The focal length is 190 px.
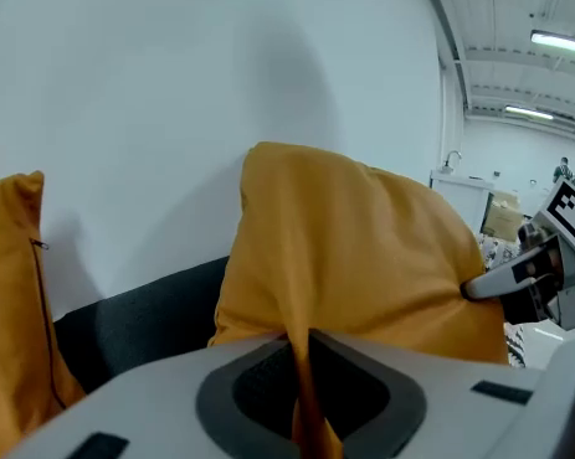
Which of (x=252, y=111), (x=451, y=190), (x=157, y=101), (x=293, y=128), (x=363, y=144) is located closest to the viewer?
(x=157, y=101)

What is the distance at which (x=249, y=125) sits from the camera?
316 mm

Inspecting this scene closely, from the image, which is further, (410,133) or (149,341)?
(410,133)

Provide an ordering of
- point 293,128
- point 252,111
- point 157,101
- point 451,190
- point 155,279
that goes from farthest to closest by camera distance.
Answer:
point 451,190 > point 293,128 > point 252,111 > point 155,279 > point 157,101

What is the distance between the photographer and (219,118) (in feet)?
0.925

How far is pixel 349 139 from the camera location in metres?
0.500

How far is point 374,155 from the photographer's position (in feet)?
1.990

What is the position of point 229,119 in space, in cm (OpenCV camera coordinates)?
(-10.1, -18.7, 29.2)

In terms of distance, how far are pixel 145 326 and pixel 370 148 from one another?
2.425ft

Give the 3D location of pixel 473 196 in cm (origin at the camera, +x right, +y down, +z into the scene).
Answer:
(141.7, -27.8, 104.8)

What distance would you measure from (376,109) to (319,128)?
328mm

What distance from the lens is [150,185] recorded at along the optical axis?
24.4 cm

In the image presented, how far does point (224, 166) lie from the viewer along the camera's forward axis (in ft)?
1.012

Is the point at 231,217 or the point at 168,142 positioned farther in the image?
the point at 231,217

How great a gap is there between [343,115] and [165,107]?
42.6 cm

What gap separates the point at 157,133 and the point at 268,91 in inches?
8.50

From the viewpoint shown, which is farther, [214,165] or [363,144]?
[363,144]

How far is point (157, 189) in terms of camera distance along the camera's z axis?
251 mm

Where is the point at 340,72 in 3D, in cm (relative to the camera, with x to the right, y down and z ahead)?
(13.7, -43.2, 41.9)

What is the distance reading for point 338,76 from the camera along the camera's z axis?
1.366 ft

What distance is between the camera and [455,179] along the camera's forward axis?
3.707ft

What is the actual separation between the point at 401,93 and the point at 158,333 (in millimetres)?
1139

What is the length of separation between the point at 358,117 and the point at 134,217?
0.604 metres
